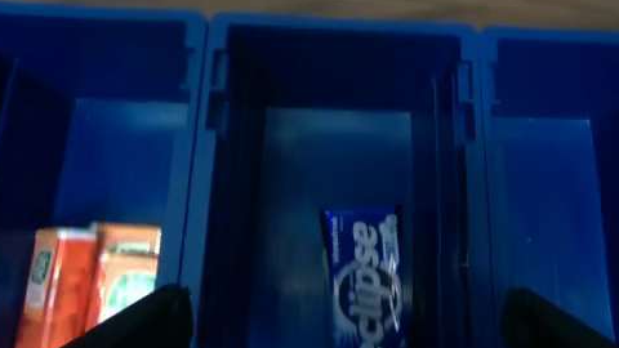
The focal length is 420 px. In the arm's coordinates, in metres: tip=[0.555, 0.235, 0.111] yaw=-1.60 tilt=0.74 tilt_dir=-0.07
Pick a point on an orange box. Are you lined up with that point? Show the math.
Orange box: at (65, 253)
Going straight down, the gripper lands at: (343, 278)
Error right in the picture ≈ -0.122 m
Error up in the picture ≈ 0.006 m
Picture right, in the arm's axes = (cos(yaw), sin(yaw)) = (cos(-1.60), sin(-1.60)) = (-0.029, -1.000)
Picture up, in the arm's axes = (-sin(yaw), cos(yaw)) = (1.000, -0.029)
Move = error right × picture right + error up × picture up = -0.122 × (-0.029, -1.000) + 0.006 × (1.000, -0.029) = (0.010, 0.122) m
Goal = tip + move = (0.555, 0.235) + (0.010, 0.122) = (0.565, 0.357) m
Length of the move = √(0.010² + 0.122²) = 0.122 m
Lined up (within 0.02 m)? 0.122 ≥ 0.02, so no
